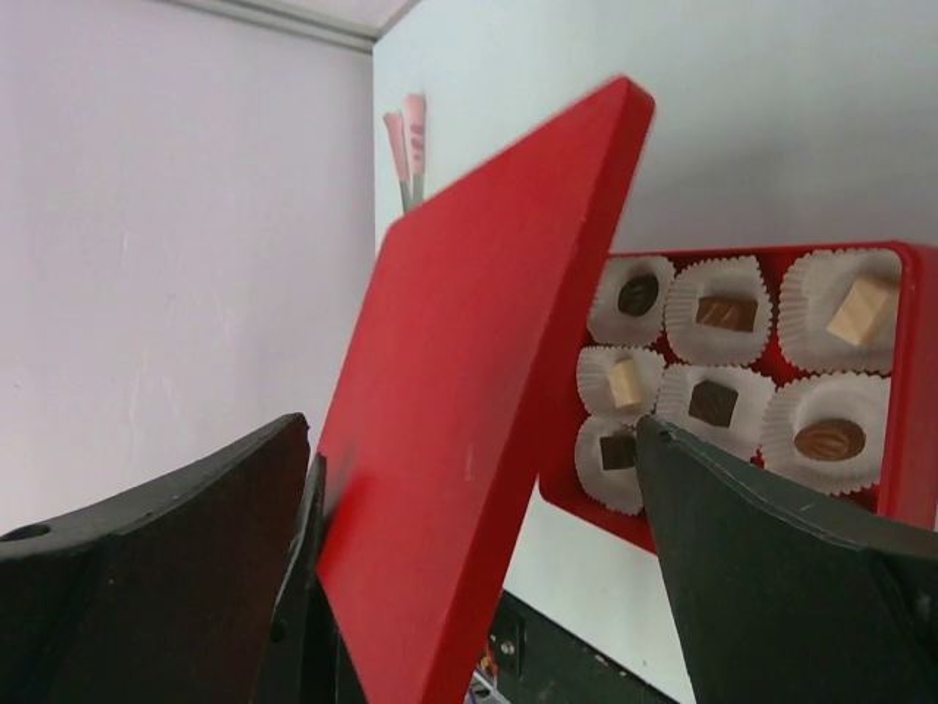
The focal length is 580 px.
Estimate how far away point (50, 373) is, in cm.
69.5
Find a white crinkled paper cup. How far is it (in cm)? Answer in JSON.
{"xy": [695, 343], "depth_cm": 39.2}
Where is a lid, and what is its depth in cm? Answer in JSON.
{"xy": [441, 431], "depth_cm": 18.3}
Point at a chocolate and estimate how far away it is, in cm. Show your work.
Location: (836, 439)
Edges: (830, 420), (830, 461)
Apparent size = 461 - 420 = 41 px
Actual size ≈ 2.3 cm
Distance = focal length · actual size / apparent size = 580 · 2.3 / 41 = 32.5 cm
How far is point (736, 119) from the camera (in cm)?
37.7
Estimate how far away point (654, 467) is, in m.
0.132
